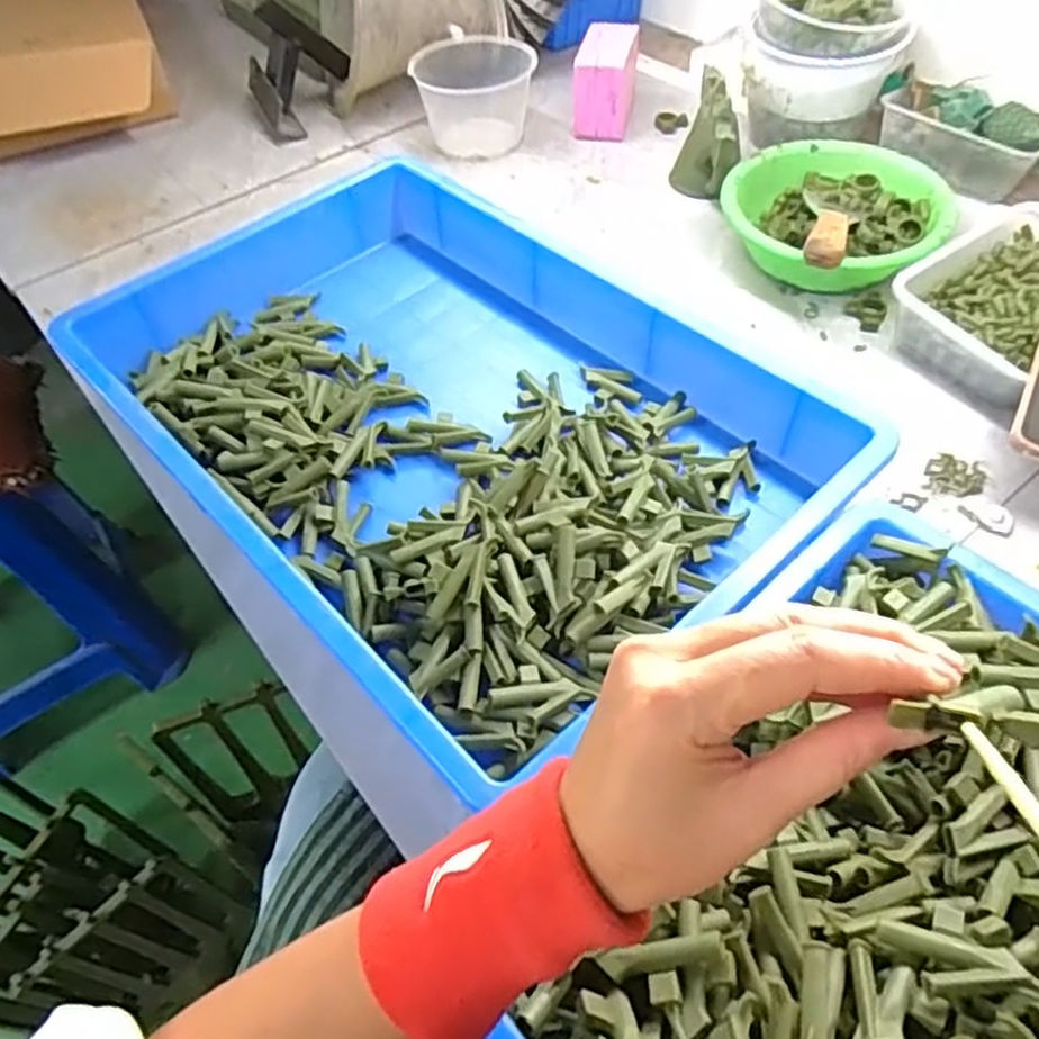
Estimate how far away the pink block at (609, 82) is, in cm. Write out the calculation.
Endpoints: (609, 22), (598, 141)
Actual size ≈ 14.0 cm
Apparent size = √((609 − 598)² + (141 − 22)²) = 120 px
Focal length ≈ 800 px
Distance = focal length × actual size ÷ apparent size = 800 × 14.0 ÷ 120 = 93.3 cm
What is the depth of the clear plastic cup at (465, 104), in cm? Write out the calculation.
Endpoints: (406, 68), (536, 68)
Actual size ≈ 15.6 cm
Apparent size = 536 − 406 = 130 px
Distance = focal length × actual size ÷ apparent size = 800 × 15.6 ÷ 130 = 96.0 cm
